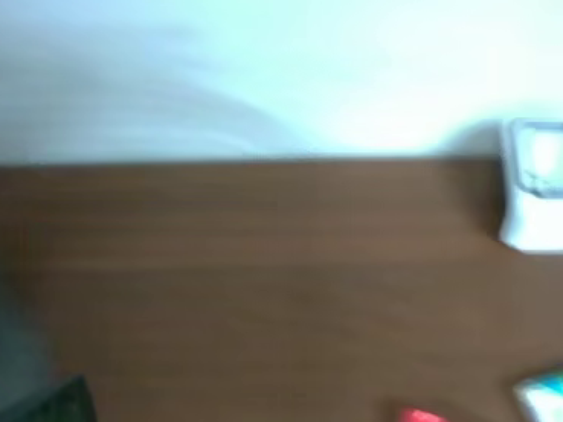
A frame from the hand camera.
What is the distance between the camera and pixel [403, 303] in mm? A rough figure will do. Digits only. 488
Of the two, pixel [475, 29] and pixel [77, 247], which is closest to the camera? pixel [475, 29]
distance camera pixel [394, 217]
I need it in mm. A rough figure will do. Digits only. 554
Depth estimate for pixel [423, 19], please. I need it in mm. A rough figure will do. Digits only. 464
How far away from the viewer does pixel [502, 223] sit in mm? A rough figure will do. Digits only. 525
